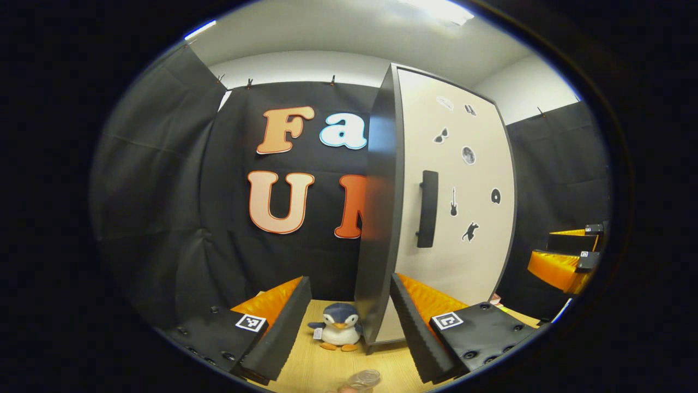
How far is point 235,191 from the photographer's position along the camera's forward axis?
0.707 m

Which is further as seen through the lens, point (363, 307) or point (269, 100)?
point (269, 100)

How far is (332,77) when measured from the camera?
2.645 feet

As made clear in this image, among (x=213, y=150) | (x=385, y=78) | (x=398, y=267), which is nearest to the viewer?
(x=398, y=267)

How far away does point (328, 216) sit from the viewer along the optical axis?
70.5 cm

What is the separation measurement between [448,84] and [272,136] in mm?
761

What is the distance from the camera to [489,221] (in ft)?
0.966

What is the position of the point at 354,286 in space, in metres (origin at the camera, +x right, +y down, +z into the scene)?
(0.032, 0.447, 0.696)

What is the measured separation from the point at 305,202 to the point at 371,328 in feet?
1.872

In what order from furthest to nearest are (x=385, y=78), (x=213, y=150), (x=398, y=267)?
(x=213, y=150) > (x=385, y=78) > (x=398, y=267)

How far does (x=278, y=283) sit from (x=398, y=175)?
0.764 metres

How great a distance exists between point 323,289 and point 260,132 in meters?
0.908

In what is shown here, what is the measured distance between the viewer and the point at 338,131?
2.523 feet

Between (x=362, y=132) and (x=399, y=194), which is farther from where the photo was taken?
(x=362, y=132)

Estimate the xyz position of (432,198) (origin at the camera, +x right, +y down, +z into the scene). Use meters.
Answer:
(0.137, 0.000, 0.256)

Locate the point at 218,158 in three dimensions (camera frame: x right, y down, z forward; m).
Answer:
(-0.663, -0.235, 0.690)

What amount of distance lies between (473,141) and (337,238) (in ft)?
2.029

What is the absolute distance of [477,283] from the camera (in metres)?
0.290

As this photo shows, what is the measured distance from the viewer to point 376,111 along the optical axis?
19.69 inches

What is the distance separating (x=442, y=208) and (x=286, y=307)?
0.300 metres

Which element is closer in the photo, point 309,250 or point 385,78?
point 385,78

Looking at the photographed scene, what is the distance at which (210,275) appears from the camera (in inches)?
24.23

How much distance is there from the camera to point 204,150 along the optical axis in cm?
67.4
